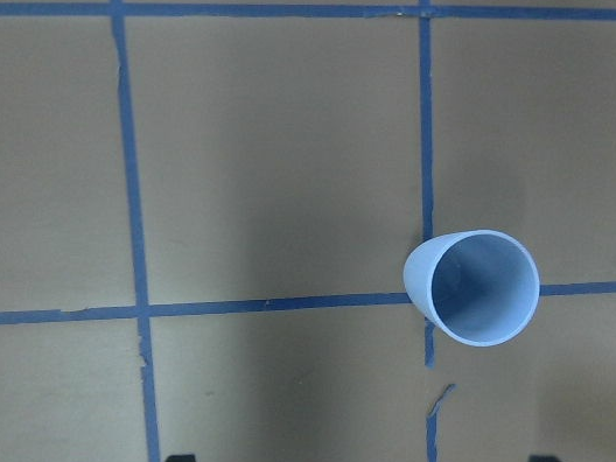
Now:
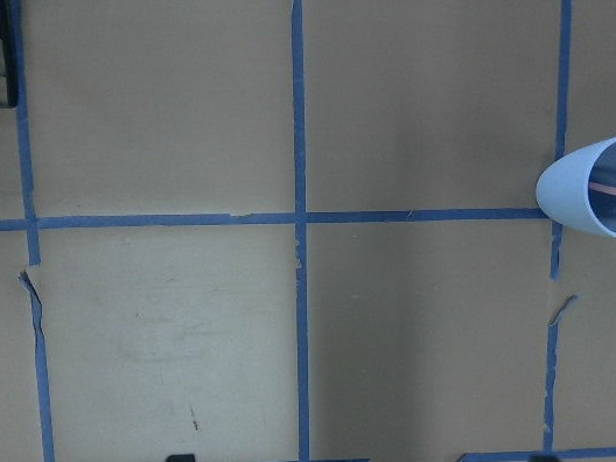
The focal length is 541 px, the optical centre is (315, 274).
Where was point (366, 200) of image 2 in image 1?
[218, 289]
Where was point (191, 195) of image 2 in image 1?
[17, 290]
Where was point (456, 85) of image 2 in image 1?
[311, 164]
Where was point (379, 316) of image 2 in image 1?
[238, 415]
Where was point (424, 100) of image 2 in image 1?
[276, 181]
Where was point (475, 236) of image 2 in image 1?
[340, 324]
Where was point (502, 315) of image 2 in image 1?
[373, 407]
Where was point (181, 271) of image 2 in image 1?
[8, 375]
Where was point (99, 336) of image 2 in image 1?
out of view
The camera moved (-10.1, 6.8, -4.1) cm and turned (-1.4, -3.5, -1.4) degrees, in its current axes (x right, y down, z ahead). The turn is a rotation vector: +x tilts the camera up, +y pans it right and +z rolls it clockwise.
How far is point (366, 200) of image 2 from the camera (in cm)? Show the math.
Match in image 1: (218, 289)
Lens distortion: small
With the camera's turn undone = (218, 289) rotated by (1.4, 3.5, 1.4) degrees = (252, 274)
Disparity in x = 252 - 366 = -114 px
Pixels from centre = 252 - 315 = -63 px
Depth = (focal length * move right - pixels from centre * move ahead) / disparity = (541 * (-10.1) - (-63) * (-4.1)) / (-114) = (-5464.1 - 258.3) / (-114) = -5722.4 / (-114) = 50.2 cm
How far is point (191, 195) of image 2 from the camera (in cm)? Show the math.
Match in image 1: (17, 290)
Lens distortion: small
With the camera's turn undone = (17, 290) rotated by (1.4, 3.5, 1.4) degrees = (59, 270)
Disparity in x = 59 - 191 = -132 px
Pixels from centre = 59 - 315 = -256 px
Depth = (focal length * move right - pixels from centre * move ahead) / disparity = (541 * (-10.1) - (-256) * (-4.1)) / (-132) = (-5464.1 - 1049.6) / (-132) = -6513.7 / (-132) = 49.3 cm
